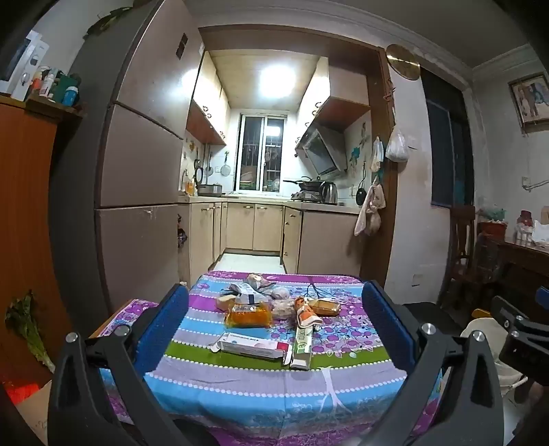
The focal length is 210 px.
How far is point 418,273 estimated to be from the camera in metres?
1.31

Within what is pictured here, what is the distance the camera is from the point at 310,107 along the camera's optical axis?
2.06m

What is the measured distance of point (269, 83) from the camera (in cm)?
226.1

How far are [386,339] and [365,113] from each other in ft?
6.43

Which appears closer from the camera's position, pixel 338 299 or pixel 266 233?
pixel 338 299

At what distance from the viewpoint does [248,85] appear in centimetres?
232.4

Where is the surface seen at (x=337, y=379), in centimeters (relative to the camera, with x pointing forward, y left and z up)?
(28.0, -10.4, -26.0)

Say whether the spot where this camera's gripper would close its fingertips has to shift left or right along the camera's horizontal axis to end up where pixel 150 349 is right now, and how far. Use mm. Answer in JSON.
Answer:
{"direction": "left", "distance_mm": 51}

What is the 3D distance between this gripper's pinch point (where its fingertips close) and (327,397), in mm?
266

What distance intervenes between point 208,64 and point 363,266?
2376mm

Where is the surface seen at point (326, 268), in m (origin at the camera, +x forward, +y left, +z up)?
(1.543, -0.372, -0.310)

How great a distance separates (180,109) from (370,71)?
150.7 centimetres

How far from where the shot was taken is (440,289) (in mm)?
1347

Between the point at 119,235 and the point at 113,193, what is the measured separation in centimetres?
14.6

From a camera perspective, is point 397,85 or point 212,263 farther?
point 212,263

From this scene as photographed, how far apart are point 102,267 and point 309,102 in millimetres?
2446

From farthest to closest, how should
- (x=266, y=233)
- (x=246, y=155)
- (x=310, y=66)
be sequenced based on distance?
1. (x=246, y=155)
2. (x=266, y=233)
3. (x=310, y=66)

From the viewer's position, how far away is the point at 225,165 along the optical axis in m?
3.22

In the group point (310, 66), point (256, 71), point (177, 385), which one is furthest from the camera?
point (256, 71)

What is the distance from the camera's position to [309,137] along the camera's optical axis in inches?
91.50

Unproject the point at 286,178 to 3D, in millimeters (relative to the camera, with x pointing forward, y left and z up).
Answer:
(3414, -161, 800)

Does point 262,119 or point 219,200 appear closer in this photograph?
point 219,200

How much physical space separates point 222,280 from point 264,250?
2.36 m

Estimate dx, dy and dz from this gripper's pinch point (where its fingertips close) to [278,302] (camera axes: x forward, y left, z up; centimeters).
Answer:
(38.9, -0.3, -16.0)

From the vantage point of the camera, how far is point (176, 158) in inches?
37.15

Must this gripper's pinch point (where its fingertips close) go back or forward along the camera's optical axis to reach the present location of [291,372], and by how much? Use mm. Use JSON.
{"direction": "forward", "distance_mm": 171}

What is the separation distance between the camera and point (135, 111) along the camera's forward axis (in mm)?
527
